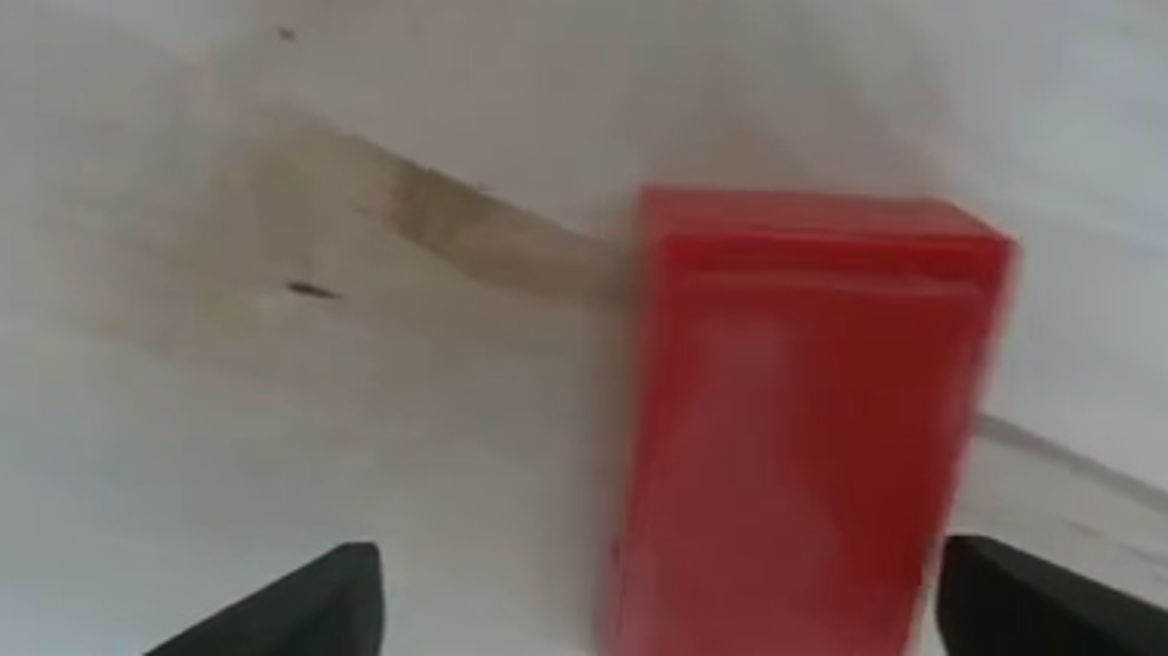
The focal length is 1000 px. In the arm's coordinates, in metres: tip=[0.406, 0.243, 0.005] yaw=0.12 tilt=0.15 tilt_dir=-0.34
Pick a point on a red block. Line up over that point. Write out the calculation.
Red block: at (802, 463)
Where the gripper would land: (673, 577)
Offset right in the picture ≈ 0.013 m
Offset up in the picture ≈ 0.015 m
Picture right, in the arm's axes = (cos(yaw), sin(yaw)) = (cos(0.12), sin(0.12)) = (0.993, 0.120)
Picture up, in the arm's axes = (-sin(yaw), cos(yaw)) = (-0.120, 0.993)
Move = offset right × picture right + offset up × picture up = 0.013 × (0.993, 0.120) + 0.015 × (-0.120, 0.993) = (0.011, 0.016) m
Goal = tip + move = (0.406, 0.243) + (0.011, 0.016) = (0.417, 0.259) m
Distance to move = √(0.011² + 0.016²) = 0.019 m
Lined up before moving (within 0.02 m)? 0.019 < 0.02, so yes
